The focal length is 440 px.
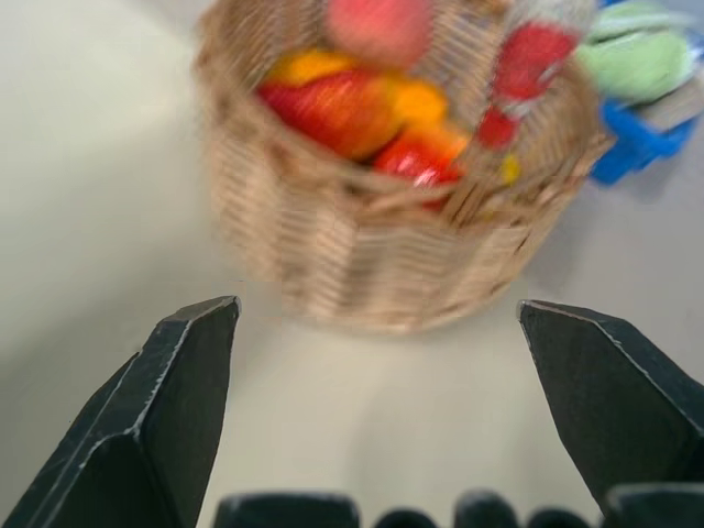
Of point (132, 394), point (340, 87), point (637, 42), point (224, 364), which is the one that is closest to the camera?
point (132, 394)

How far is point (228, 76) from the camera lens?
0.181 metres

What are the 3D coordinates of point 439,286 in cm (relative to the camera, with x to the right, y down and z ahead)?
(4.3, 1.0, 20.1)

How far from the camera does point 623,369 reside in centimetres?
6.9

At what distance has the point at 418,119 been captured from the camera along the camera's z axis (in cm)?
24.8

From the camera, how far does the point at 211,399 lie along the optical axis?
81mm

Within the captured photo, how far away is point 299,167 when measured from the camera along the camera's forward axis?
163 mm

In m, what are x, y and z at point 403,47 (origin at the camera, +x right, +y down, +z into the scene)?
(0.034, -0.130, 0.258)

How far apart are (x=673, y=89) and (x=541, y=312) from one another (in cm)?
33.7

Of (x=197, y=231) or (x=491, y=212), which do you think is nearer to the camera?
(x=491, y=212)

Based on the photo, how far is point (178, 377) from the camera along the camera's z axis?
68 millimetres

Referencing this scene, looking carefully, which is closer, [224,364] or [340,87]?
[224,364]

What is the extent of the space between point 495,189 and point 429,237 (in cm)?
3.0

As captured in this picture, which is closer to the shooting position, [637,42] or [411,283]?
[411,283]

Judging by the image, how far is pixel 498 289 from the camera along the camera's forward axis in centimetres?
22.5

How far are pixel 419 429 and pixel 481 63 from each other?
24.4cm

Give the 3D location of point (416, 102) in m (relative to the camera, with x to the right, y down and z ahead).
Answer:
(0.041, -0.095, 0.255)

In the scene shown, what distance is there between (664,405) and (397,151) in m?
0.191

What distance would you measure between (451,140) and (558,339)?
177mm

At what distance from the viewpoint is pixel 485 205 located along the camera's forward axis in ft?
0.540

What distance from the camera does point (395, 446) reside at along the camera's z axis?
199 mm

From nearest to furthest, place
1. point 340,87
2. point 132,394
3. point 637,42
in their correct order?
point 132,394 → point 340,87 → point 637,42
